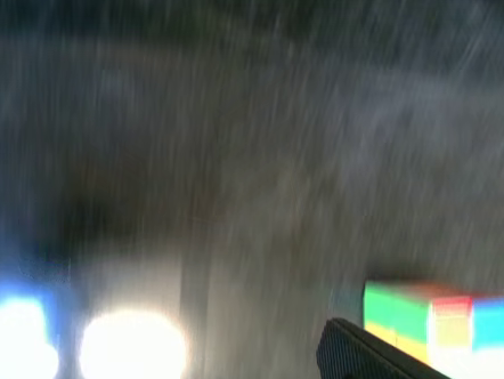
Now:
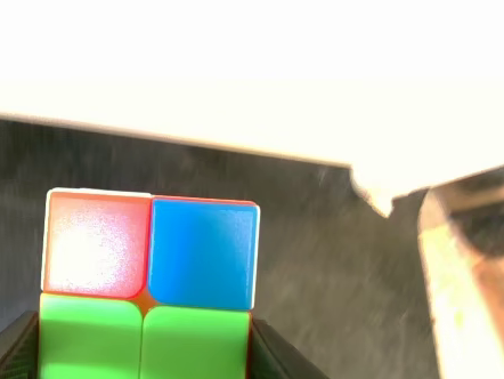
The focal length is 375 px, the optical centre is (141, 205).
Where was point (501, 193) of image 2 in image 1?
out of view
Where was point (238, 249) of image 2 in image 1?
moved
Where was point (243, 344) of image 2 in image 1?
moved
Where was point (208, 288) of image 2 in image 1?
moved
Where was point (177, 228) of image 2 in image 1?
moved
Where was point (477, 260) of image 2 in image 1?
out of view
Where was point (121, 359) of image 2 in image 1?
moved
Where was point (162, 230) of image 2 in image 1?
moved
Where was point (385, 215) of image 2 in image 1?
out of view
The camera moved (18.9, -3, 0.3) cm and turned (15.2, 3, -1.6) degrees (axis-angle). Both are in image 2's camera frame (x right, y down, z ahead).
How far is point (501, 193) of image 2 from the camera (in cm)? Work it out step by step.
Same point in image 1: out of view, so can't triangulate
Depth ≈ 35.9 cm
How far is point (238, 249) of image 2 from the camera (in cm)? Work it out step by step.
Same point in image 1: it moved, so can't triangulate
Depth ≈ 8.4 cm
